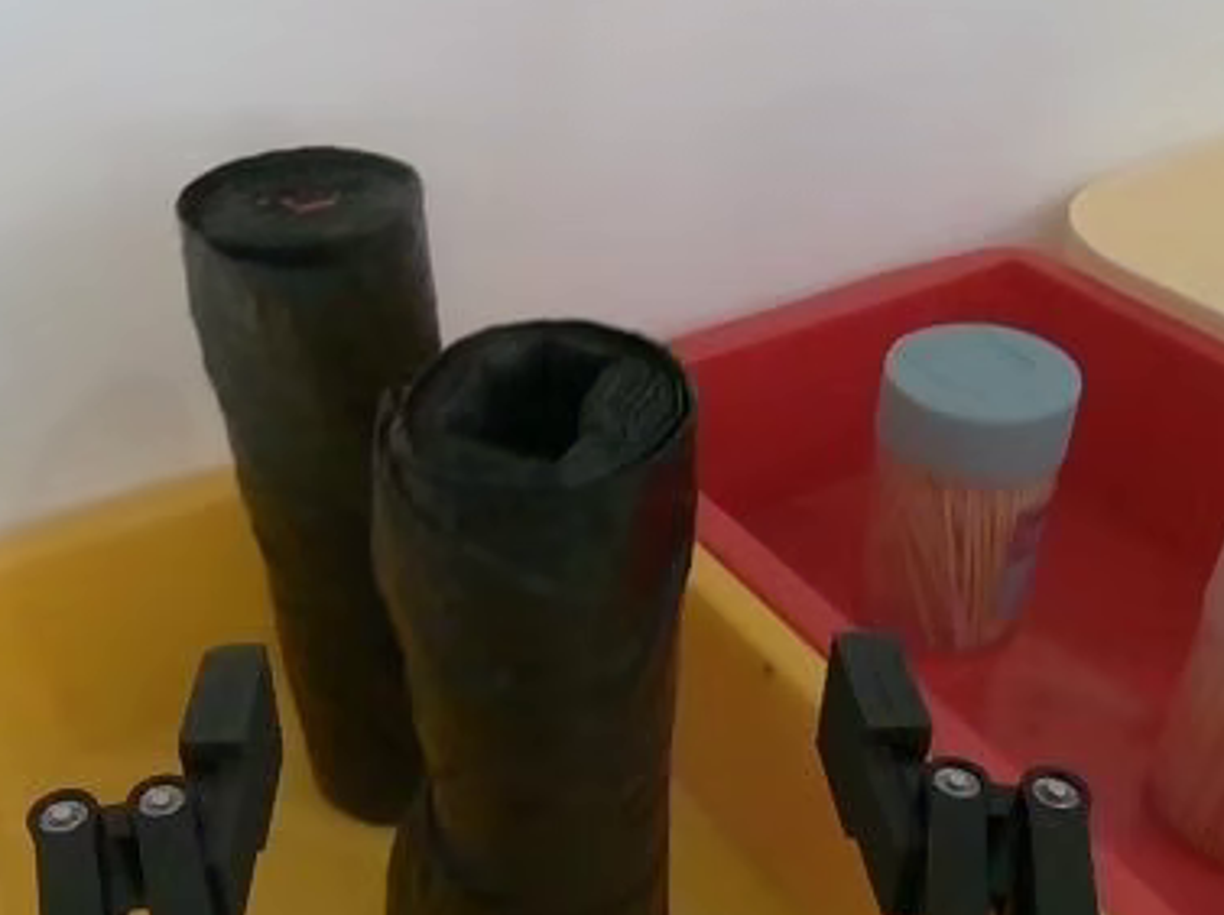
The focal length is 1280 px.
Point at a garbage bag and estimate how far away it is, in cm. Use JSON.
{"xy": [534, 468], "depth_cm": 17.3}
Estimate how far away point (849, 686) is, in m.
0.167
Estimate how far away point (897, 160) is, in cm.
40.5
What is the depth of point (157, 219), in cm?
29.9
